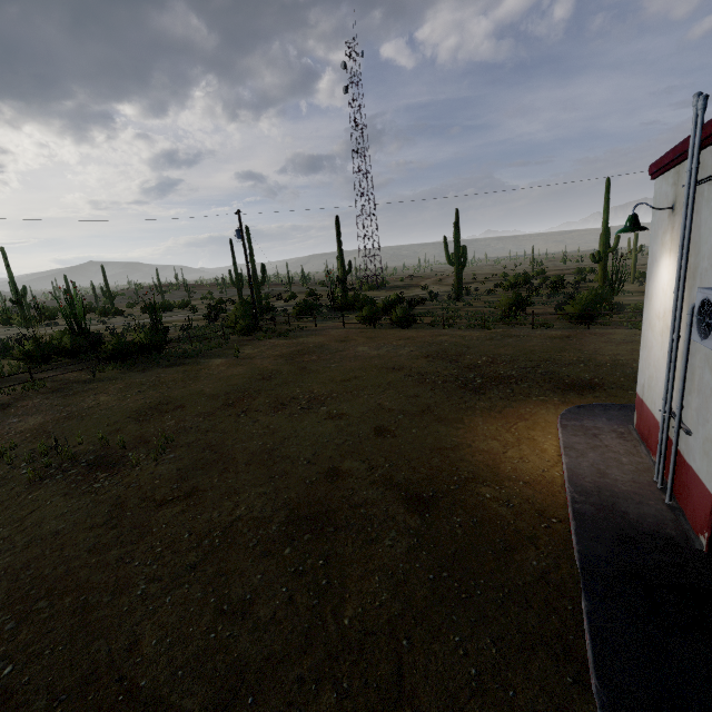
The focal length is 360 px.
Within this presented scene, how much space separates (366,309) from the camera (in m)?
25.6

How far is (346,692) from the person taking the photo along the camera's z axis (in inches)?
129

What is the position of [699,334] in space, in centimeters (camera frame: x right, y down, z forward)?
(344, -22, 356)

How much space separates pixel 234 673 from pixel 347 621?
1210 mm

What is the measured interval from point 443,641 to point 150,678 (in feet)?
9.67

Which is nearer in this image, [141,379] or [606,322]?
[141,379]

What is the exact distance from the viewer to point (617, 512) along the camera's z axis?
514 centimetres

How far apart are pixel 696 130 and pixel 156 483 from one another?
10.2 metres

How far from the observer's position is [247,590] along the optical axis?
4473 millimetres

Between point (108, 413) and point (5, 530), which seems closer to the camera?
point (5, 530)

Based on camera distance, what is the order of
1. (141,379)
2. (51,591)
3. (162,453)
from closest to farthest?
(51,591) < (162,453) < (141,379)

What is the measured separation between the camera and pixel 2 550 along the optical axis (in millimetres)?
5637

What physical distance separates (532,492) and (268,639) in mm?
4411

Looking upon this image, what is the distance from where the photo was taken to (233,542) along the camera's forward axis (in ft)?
17.6

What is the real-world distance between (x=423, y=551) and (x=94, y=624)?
4.09m

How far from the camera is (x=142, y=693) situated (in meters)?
3.41

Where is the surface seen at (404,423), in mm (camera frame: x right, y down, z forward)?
(1188, 1653, 8742)

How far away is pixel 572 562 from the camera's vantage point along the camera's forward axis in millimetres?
4410

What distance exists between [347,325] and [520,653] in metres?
24.6

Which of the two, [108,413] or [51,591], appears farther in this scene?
[108,413]

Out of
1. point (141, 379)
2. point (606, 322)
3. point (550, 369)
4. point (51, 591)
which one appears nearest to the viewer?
point (51, 591)

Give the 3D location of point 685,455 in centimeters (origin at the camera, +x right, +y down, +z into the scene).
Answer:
(456, 138, 492)

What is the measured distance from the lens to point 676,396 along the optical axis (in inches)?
207
